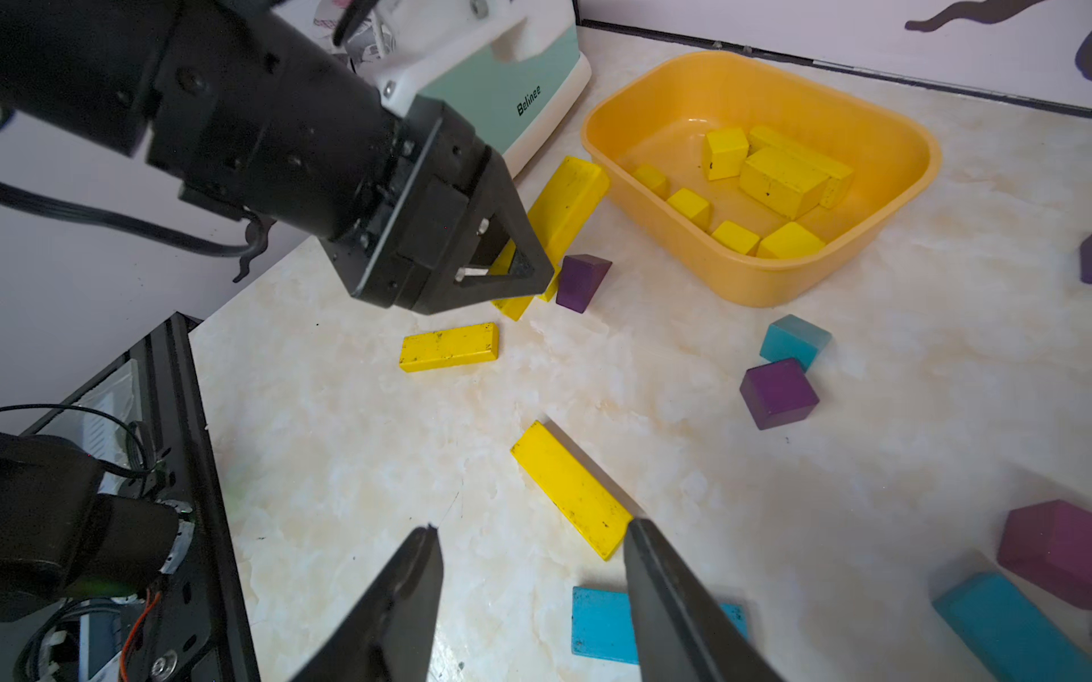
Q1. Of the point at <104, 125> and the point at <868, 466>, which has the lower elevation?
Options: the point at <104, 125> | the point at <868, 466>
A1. the point at <868, 466>

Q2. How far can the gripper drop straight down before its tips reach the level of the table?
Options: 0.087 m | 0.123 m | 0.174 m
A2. 0.174 m

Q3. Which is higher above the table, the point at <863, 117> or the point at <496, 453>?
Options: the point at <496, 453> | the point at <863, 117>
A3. the point at <863, 117>

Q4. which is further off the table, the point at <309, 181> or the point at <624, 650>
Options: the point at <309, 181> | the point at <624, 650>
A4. the point at <309, 181>

